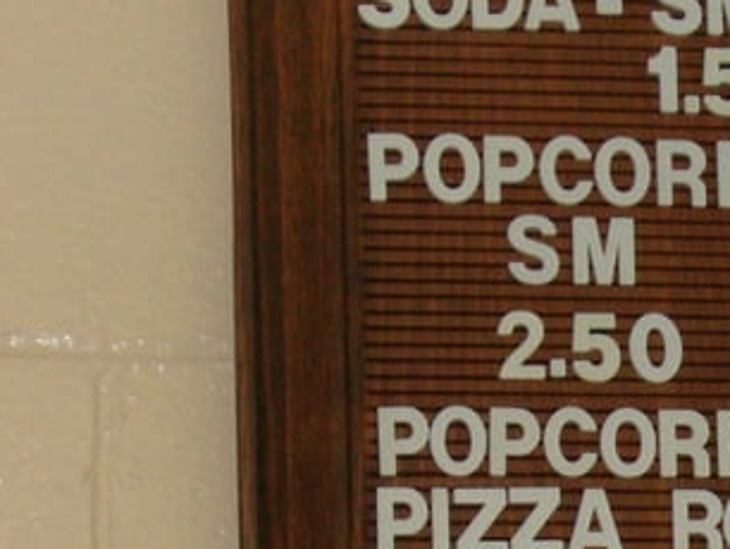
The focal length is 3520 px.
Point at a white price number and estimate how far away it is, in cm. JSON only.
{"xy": [590, 349], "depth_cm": 132.3}
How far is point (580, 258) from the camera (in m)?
1.327
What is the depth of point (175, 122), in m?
1.334
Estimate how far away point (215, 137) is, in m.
1.335
